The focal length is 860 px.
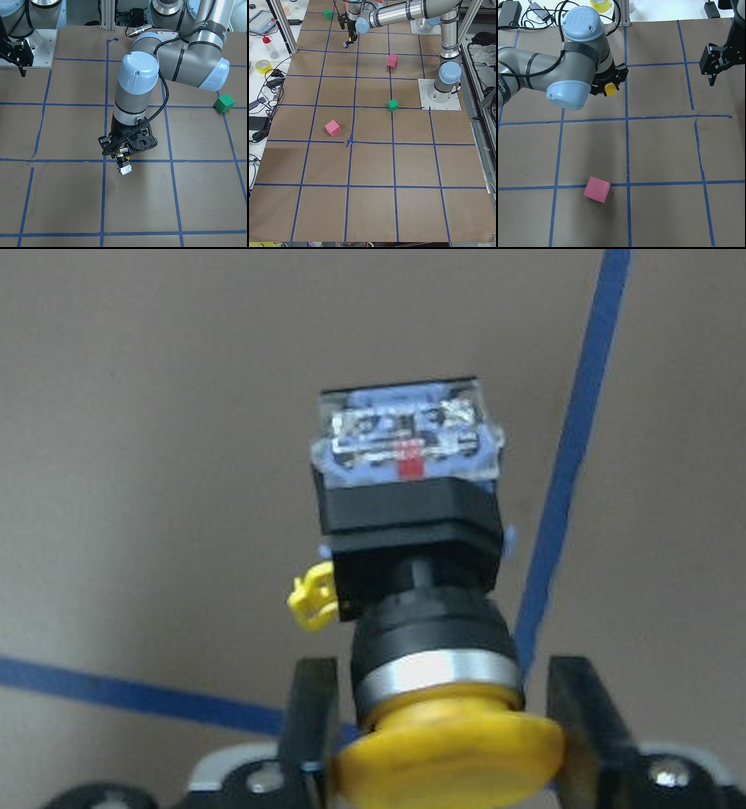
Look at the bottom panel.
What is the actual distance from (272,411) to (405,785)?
17.5cm

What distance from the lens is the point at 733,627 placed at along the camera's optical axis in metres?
0.298

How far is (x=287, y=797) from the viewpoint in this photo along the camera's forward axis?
10.9 centimetres

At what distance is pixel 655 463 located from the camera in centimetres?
29.3

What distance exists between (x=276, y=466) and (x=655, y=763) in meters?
0.191

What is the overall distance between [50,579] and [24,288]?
0.313 ft

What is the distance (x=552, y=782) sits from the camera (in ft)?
0.486

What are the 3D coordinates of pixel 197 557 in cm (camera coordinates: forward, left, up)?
(28.5, 5.8, -0.9)

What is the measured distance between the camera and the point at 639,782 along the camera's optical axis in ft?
0.363

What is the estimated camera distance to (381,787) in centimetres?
13.4

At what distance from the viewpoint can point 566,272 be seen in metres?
0.289

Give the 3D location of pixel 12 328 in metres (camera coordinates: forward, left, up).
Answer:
(0.278, 0.117, 0.065)

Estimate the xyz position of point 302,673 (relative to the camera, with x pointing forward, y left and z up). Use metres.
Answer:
(0.151, 0.012, -0.025)

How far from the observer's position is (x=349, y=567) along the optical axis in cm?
15.2

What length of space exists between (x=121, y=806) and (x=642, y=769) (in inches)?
2.63

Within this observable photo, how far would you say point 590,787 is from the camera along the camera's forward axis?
12.1cm

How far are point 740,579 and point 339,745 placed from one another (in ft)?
0.670

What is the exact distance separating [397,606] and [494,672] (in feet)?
0.064
